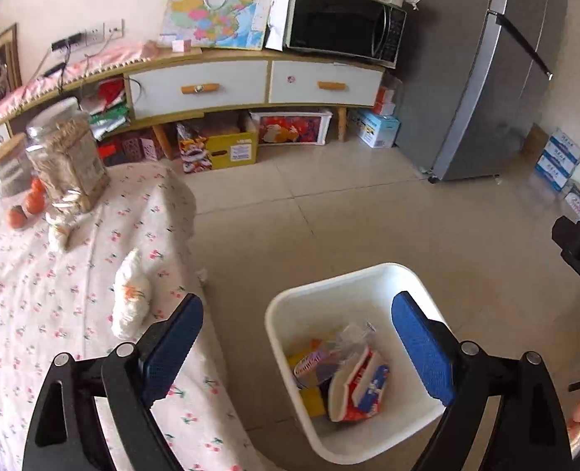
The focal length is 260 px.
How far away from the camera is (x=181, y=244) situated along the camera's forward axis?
29.5 cm

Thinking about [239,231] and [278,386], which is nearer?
[278,386]

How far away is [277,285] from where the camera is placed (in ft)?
2.01

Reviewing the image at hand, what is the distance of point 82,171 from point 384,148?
121.1 centimetres

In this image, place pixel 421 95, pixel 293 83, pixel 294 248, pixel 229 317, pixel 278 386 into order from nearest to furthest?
pixel 278 386 → pixel 229 317 → pixel 294 248 → pixel 293 83 → pixel 421 95

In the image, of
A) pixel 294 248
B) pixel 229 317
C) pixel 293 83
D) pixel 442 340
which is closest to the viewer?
pixel 442 340

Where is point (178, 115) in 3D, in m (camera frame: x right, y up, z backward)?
(-0.385, 0.408, -0.749)

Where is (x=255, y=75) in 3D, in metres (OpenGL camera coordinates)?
(-0.121, 0.539, -0.741)

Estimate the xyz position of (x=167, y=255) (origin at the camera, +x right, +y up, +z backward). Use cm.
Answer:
(-13.8, -2.3, -26.6)

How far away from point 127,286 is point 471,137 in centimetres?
115.8

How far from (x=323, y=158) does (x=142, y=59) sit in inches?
31.02

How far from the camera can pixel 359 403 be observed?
352 millimetres

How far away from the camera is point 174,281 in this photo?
246mm

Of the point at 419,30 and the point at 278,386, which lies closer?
the point at 278,386

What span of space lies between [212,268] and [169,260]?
0.37 metres

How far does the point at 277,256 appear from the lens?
671 mm

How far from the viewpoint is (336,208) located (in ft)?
2.68

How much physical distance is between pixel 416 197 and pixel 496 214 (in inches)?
19.41

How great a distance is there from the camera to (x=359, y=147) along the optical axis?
1111 millimetres

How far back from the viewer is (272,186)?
85.3 centimetres

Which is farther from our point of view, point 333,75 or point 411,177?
point 411,177

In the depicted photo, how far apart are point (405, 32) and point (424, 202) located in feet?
2.64

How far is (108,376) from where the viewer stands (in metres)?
0.05
